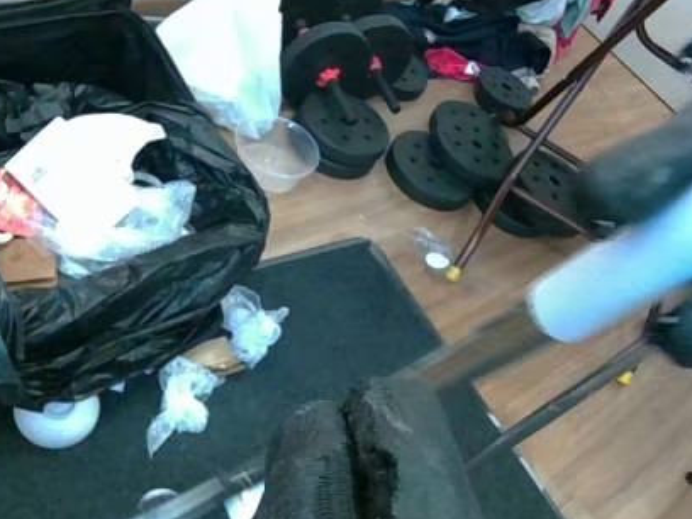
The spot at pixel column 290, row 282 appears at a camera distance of 108 centimetres.
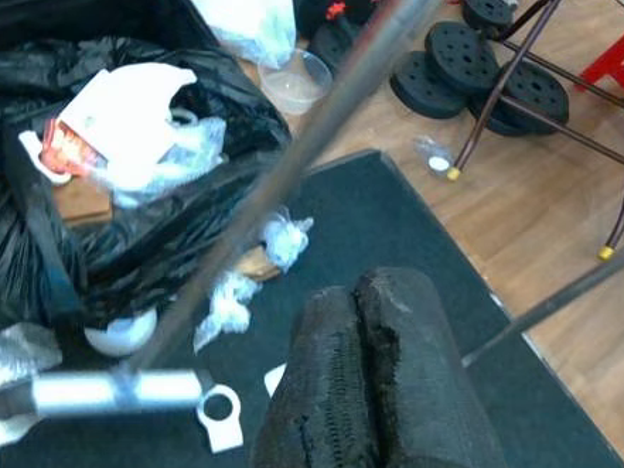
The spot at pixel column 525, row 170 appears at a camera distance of 131 centimetres.
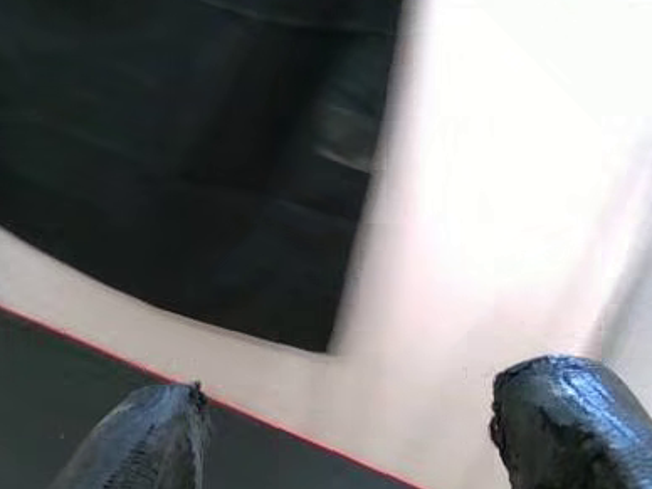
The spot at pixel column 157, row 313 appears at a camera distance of 92 centimetres.
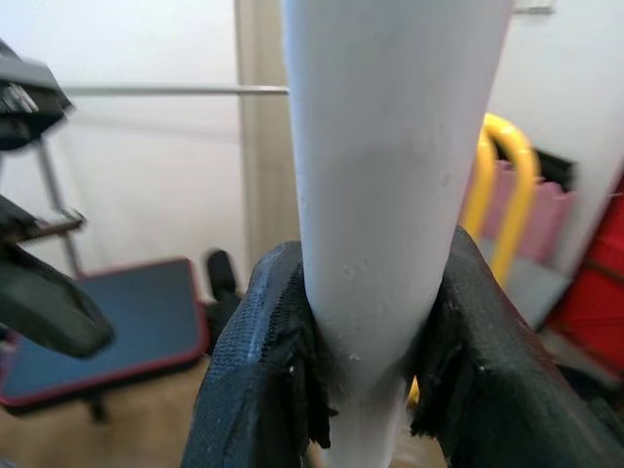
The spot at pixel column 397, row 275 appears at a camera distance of 6 centimetres.
